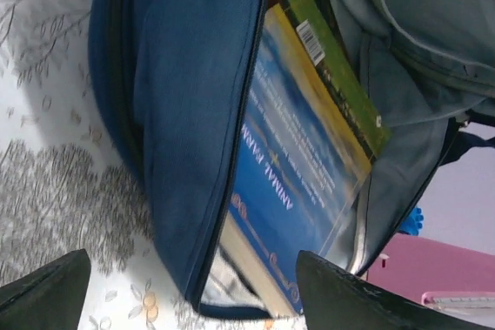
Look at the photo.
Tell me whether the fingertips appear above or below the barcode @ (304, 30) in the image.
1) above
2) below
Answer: 2) below
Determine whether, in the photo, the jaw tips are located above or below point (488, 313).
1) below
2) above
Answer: 2) above
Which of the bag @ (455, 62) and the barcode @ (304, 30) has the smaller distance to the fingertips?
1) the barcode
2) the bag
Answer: 1) the barcode
